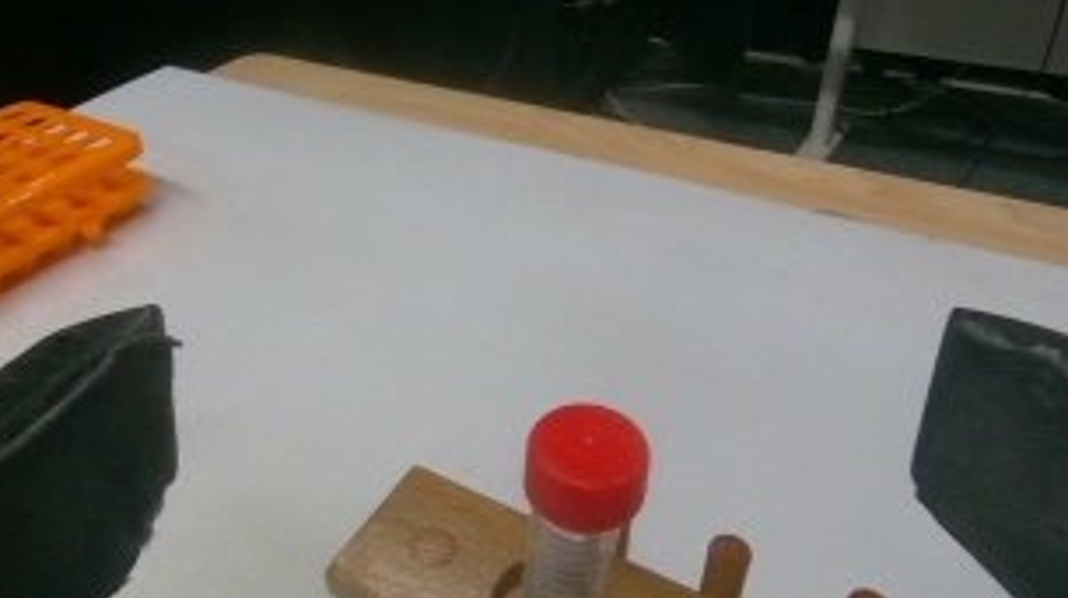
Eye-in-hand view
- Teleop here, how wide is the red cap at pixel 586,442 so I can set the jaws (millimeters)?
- 19 millimeters or so.
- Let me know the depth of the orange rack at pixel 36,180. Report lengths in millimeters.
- 405 millimeters from the camera.
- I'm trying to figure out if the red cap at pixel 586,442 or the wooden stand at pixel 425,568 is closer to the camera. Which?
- It looks like the red cap is nearer.
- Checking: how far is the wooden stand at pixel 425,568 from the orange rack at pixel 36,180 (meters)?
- It's about 0.349 meters.
